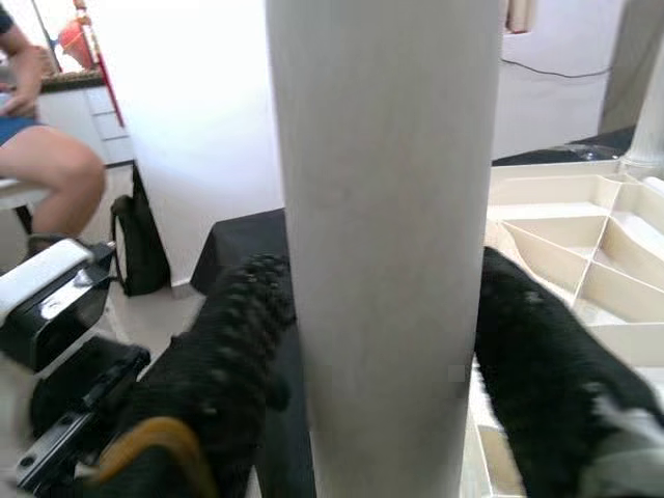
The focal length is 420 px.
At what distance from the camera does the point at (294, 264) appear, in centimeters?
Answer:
About 6.9cm
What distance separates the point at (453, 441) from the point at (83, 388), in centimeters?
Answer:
About 17.3cm
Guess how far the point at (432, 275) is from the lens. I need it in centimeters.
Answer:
About 6.2cm
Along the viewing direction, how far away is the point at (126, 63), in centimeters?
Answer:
About 102.9cm
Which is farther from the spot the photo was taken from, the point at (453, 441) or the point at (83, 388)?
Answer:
The point at (83, 388)
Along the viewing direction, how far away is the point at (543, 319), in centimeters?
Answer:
About 7.0cm
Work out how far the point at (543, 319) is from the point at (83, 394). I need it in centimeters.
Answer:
About 19.2cm
